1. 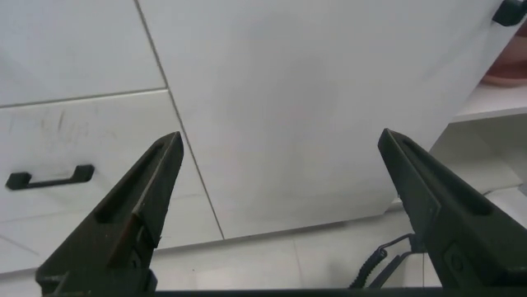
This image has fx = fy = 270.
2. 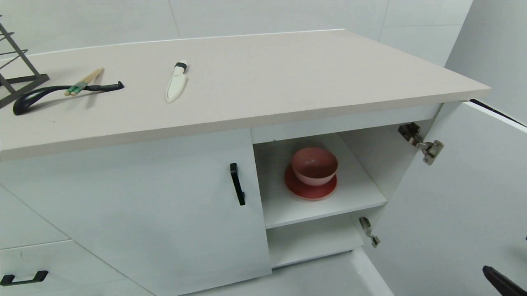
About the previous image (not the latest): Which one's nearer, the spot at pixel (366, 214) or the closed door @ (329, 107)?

the closed door @ (329, 107)

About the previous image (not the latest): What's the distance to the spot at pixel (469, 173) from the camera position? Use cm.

68.8 cm

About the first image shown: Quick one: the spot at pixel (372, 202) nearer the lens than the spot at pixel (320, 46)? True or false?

false

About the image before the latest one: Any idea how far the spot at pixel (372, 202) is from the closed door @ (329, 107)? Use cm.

33.4 cm

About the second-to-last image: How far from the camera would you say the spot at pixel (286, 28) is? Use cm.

24.8 cm

